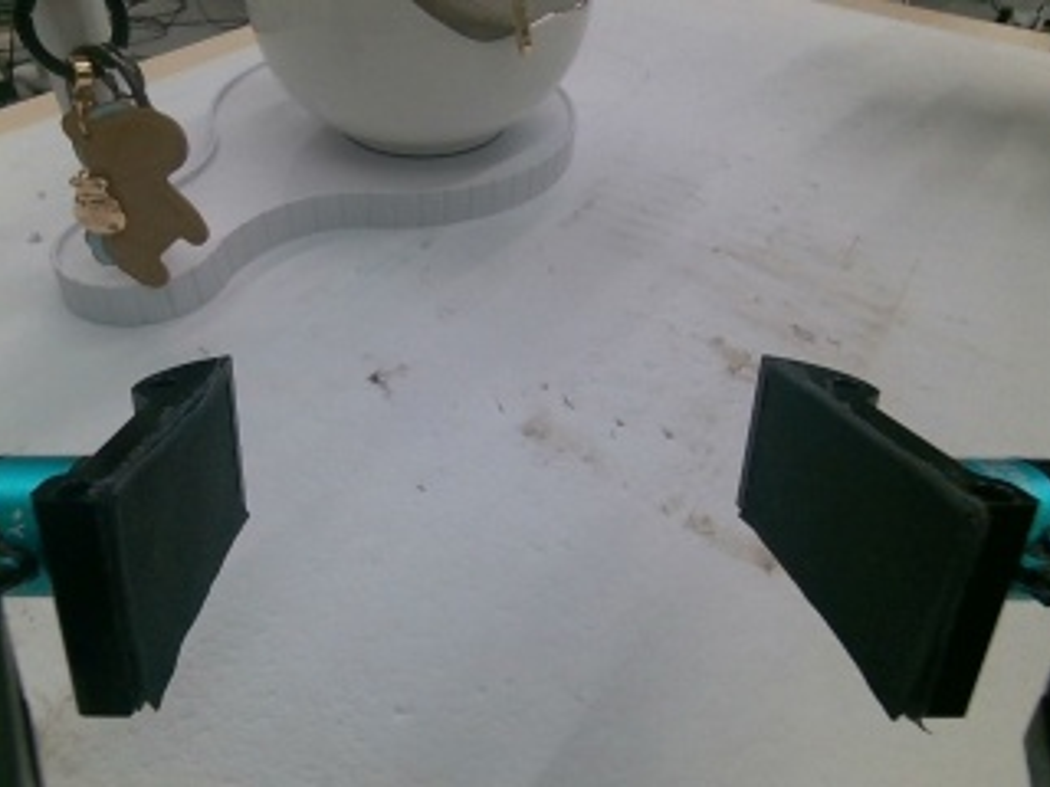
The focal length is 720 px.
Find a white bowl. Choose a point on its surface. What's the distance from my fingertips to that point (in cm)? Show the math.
Where the fingertips would meet: pixel (491, 440), depth ≈ 11.4 cm
White bowl: pixel (421, 90), depth ≈ 25.2 cm
Forward = object depth − fingertip depth = 25.2 − 11.4 = 13.8 cm
Right of the fingertips ≈ -1.3 cm
Down from the fingertips ≈ -11.5 cm
Total distance = √(forward² + right² + down²) = √(13.8² + (-1.3)² + (-11.5)²) = 18.0 cm
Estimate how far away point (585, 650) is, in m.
0.161
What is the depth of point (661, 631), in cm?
16.5
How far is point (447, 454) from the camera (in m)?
0.201
